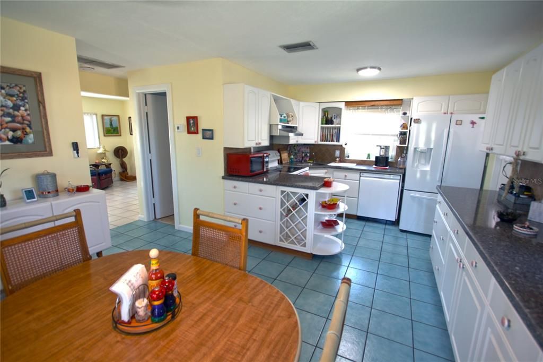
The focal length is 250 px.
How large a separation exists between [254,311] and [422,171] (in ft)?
11.2

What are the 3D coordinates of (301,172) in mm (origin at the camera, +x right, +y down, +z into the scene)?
(491, -132, 3977)

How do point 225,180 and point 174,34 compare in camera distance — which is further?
point 225,180

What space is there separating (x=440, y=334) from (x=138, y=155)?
4263 millimetres

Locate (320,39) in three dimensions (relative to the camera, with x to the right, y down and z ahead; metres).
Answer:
(0.48, -1.38, 2.42)

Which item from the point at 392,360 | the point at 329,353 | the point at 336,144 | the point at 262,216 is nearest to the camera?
the point at 329,353

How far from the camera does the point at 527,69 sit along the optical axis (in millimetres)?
1918

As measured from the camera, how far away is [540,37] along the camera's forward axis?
2.27 meters

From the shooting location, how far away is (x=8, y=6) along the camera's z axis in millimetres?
1865

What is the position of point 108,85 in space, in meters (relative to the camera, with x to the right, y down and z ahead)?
(-2.74, -1.60, 4.16)

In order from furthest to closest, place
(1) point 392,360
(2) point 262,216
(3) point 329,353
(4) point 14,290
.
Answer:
(2) point 262,216 → (1) point 392,360 → (4) point 14,290 → (3) point 329,353

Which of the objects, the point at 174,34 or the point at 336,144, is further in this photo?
the point at 336,144

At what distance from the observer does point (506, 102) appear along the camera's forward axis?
2.25 m

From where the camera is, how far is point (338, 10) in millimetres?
1849

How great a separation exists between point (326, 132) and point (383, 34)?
259 cm

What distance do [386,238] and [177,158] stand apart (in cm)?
325

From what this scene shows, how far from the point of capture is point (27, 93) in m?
2.22

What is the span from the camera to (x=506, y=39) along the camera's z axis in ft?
7.62

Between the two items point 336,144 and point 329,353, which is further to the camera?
point 336,144

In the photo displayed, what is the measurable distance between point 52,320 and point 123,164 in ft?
24.0

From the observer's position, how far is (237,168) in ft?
10.8

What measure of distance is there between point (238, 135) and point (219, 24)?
4.26 feet

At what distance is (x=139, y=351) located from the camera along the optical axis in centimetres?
87
